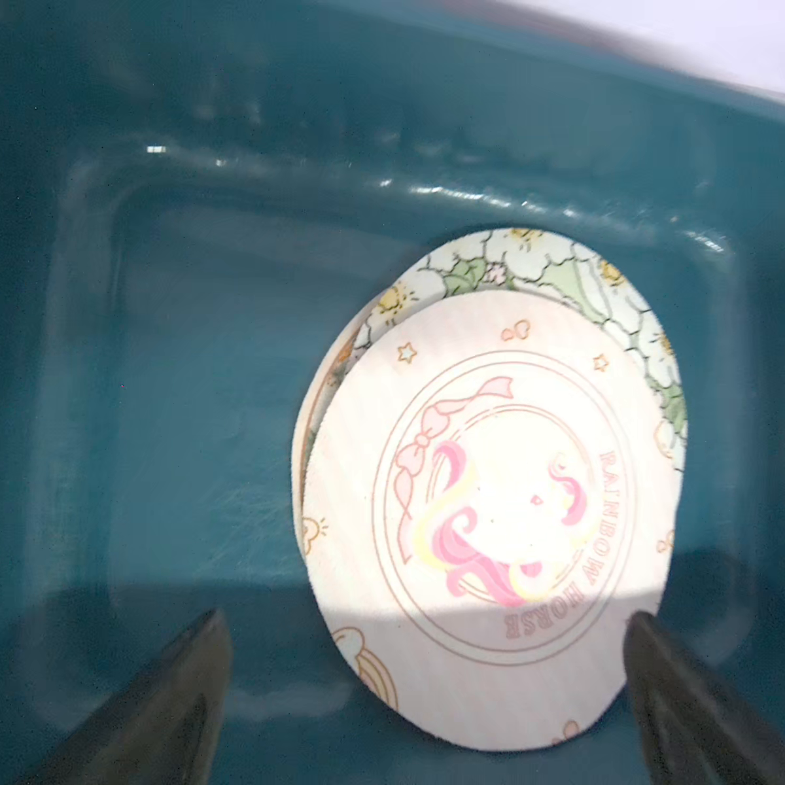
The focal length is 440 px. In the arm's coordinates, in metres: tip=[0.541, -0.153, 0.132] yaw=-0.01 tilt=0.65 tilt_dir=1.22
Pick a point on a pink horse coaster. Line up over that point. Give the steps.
Pink horse coaster: pixel (494, 517)
Where the gripper would land: (384, 549)
Gap right in the picture: about 0.049 m
Gap up in the picture: about 0.010 m
Picture right, in the arm's axes = (cos(yaw), sin(yaw)) = (cos(-0.01), sin(-0.01)) = (1.000, -0.010)
Picture up, in the arm's axes = (-sin(yaw), cos(yaw)) = (0.010, 1.000)
Move = gap right * picture right + gap up * picture up = 0.049 * (1.000, -0.010) + 0.010 * (0.010, 1.000) = (0.049, 0.010) m
New position = tip + move = (0.541, -0.153) + (0.049, 0.010) = (0.590, -0.143) m
Length of the move = sqrt(0.049^2 + 0.010^2) = 0.050 m
Lined up before the move (within 0.02 m)? 0.050 >= 0.02, so no
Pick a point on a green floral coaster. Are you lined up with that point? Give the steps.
Green floral coaster: pixel (562, 273)
Where the gripper would land: (384, 549)
Gap right in the picture: about 0.086 m
Gap up in the picture: about 0.118 m
Picture right, in the arm's axes = (cos(yaw), sin(yaw)) = (cos(-0.01), sin(-0.01)) = (1.000, -0.010)
Picture up, in the arm's axes = (-sin(yaw), cos(yaw)) = (0.010, 1.000)
Move = gap right * picture right + gap up * picture up = 0.086 * (1.000, -0.010) + 0.118 * (0.010, 1.000) = (0.087, 0.117) m
New position = tip + move = (0.541, -0.153) + (0.087, 0.117) = (0.628, -0.036) m
Length of the move = sqrt(0.087^2 + 0.117^2) = 0.146 m
Lined up (within 0.02 m)? 0.146 >= 0.02, so no
